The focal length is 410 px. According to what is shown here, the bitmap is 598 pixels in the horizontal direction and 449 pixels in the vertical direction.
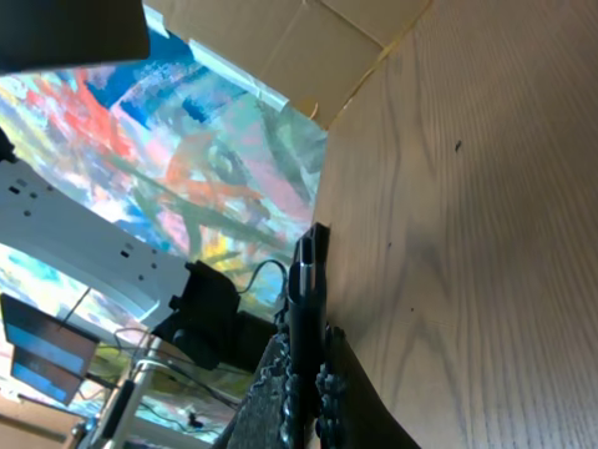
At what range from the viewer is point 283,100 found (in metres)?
0.87

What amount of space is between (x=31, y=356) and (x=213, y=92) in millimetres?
1771

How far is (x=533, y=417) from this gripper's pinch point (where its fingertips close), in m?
0.19

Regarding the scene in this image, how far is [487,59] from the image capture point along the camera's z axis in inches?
16.78

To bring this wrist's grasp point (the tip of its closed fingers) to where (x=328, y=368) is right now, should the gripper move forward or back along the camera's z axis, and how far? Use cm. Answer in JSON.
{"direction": "back", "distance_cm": 1.9}

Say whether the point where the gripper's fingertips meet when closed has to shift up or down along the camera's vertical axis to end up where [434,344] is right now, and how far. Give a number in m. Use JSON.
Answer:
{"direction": "down", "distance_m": 0.056}

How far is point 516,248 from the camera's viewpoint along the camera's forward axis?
0.28m

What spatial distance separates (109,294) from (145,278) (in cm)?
3.6

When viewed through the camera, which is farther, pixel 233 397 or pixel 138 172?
pixel 138 172

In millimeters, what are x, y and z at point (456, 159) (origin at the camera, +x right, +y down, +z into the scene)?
(152, -63, 390)

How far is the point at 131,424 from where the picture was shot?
1.50 metres

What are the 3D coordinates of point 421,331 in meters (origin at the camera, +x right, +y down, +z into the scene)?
(0.097, 0.085, 0.322)

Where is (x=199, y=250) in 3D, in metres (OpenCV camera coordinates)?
(-0.327, 0.084, 1.335)

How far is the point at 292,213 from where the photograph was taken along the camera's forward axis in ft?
3.72

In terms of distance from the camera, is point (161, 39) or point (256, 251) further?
point (256, 251)

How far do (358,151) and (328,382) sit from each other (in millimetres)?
600

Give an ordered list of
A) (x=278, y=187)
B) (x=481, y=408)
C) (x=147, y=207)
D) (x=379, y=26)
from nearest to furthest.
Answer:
1. (x=481, y=408)
2. (x=379, y=26)
3. (x=278, y=187)
4. (x=147, y=207)

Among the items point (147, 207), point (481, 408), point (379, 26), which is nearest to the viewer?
point (481, 408)

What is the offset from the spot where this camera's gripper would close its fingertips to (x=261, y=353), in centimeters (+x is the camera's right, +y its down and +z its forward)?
(-4.0, 10.4, 33.9)

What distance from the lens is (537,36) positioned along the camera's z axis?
367 mm

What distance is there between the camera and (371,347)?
1.212 ft

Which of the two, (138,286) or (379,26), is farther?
(379,26)

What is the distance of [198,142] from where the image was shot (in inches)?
39.86

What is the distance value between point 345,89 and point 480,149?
498mm

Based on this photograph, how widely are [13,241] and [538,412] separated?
392mm

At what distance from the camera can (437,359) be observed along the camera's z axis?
0.29m

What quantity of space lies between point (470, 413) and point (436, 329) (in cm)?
6.9
